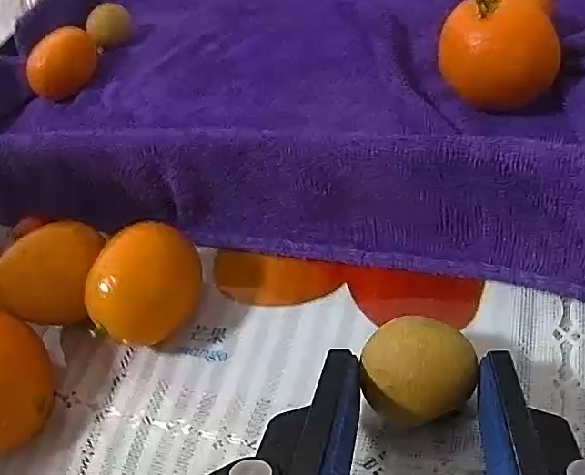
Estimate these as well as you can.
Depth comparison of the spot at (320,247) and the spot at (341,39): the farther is the spot at (341,39).
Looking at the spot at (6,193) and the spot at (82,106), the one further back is the spot at (82,106).
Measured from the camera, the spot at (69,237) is 0.163 meters away.
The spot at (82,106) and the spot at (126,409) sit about 0.168 meters from each other.
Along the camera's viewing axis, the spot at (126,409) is 0.149 meters out.
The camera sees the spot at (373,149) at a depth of 0.134 meters.
